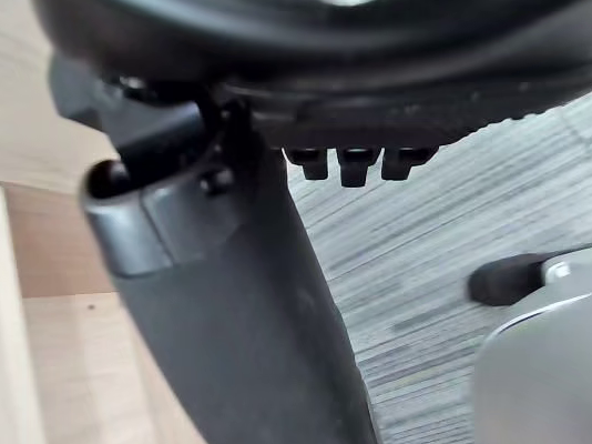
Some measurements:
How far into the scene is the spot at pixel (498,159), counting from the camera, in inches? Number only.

20.9

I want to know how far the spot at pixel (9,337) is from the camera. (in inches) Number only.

12.6

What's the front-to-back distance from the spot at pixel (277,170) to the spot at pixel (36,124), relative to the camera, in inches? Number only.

10.3

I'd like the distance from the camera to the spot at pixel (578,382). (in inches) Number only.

6.6

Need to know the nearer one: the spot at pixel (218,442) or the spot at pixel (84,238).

spot at pixel (218,442)

